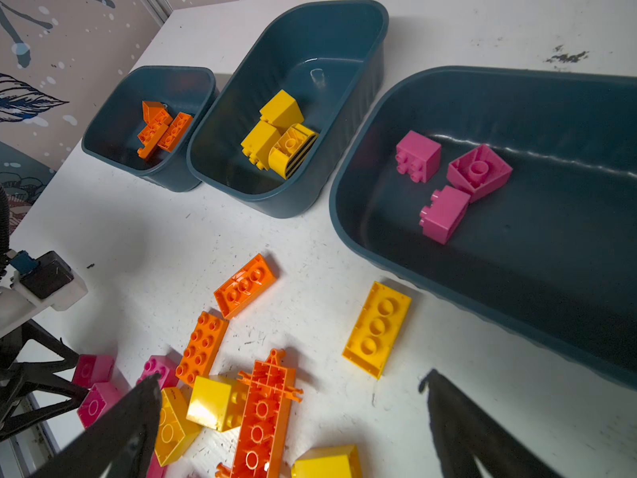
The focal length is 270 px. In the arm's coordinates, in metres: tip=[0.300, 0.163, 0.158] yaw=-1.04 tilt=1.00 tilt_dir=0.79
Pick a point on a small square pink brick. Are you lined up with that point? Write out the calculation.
Small square pink brick: at (419, 151)
Where the gripper would land if it went straight down: (362, 384)
Offset right in the image ≈ 0.077 m
Offset up in the image ≈ 0.167 m
Image right, in the arm's axes = (cos(yaw), sin(yaw)) = (cos(-1.04), sin(-1.04)) = (0.506, -0.862)
Image up, in the arm's axes = (-sin(yaw), cos(yaw)) = (0.862, 0.506)
Move = offset right × image right + offset up × image up = 0.077 × (0.506, -0.862) + 0.167 × (0.862, 0.506) = (0.183, 0.018) m
New position = tip + move = (0.300, 0.163) + (0.183, 0.018) = (0.483, 0.181) m
Distance to move = √(0.183² + 0.018²) = 0.184 m
Lined up (within 0.02 m)? 0.184 ≥ 0.02, so no
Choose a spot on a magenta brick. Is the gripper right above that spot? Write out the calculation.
Magenta brick: at (93, 372)
Where the gripper would land if it went straight down: (362, 384)
Offset right in the image ≈ -0.292 m
Offset up in the image ≈ 0.014 m
Image right, in the arm's axes = (cos(yaw), sin(yaw)) = (cos(-1.04), sin(-1.04)) = (0.506, -0.862)
Image up, in the arm's axes = (-sin(yaw), cos(yaw)) = (0.862, 0.506)
Move = offset right × image right + offset up × image up = -0.292 × (0.506, -0.862) + 0.014 × (0.862, 0.506) = (-0.136, 0.259) m
New position = tip + move = (0.300, 0.163) + (-0.136, 0.259) = (0.164, 0.422) m
Distance to move = √((-0.136)² + 0.259²) = 0.293 m
Lined up (within 0.02 m)? 0.293 ≥ 0.02, so no
